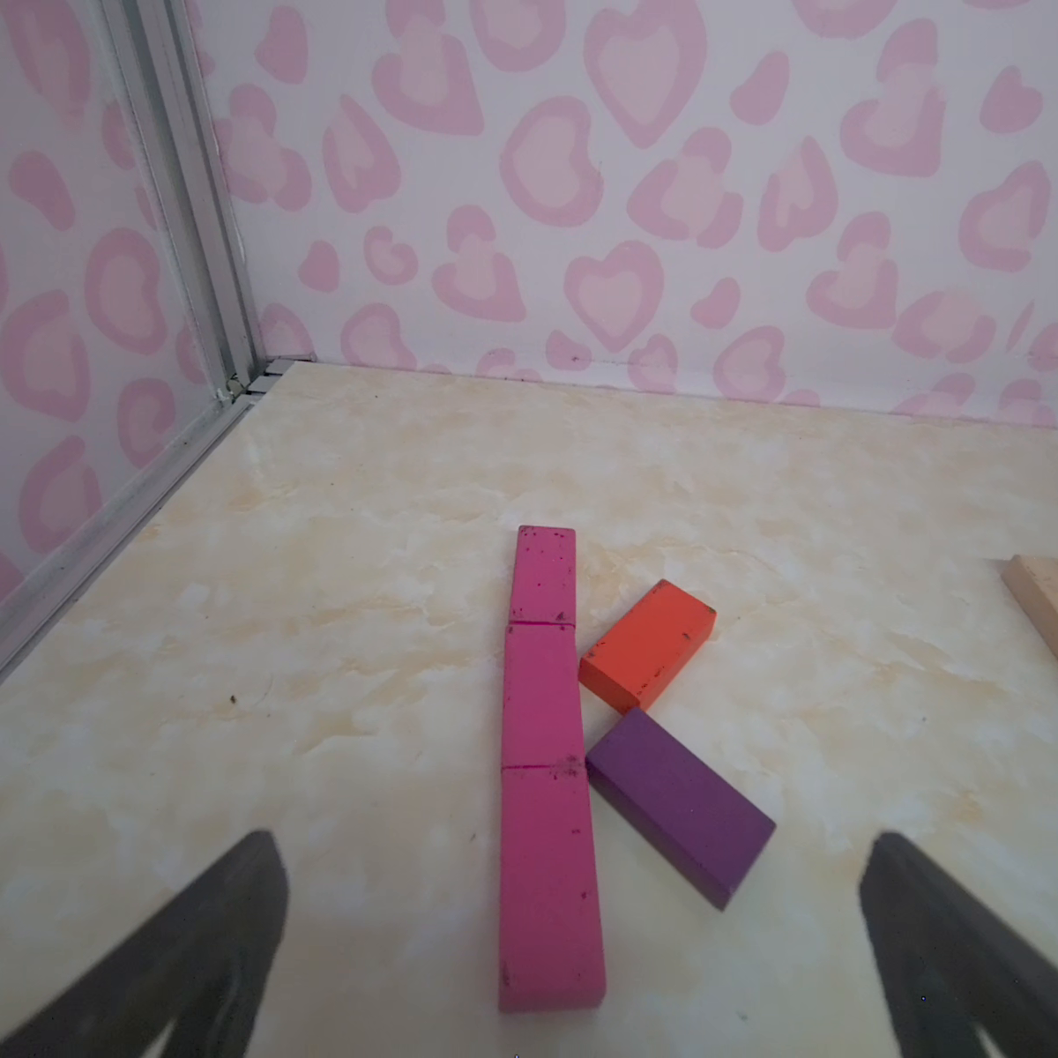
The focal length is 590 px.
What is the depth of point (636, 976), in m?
0.170
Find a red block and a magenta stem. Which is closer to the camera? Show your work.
Red block: at (644, 646), depth ≈ 24.1 cm
Magenta stem: at (545, 778), depth ≈ 19.6 cm
Depths: 19.6 < 24.1
Closer: magenta stem
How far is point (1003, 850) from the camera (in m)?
0.204
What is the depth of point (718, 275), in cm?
43.7
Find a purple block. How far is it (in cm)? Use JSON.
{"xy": [676, 815], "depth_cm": 19.2}
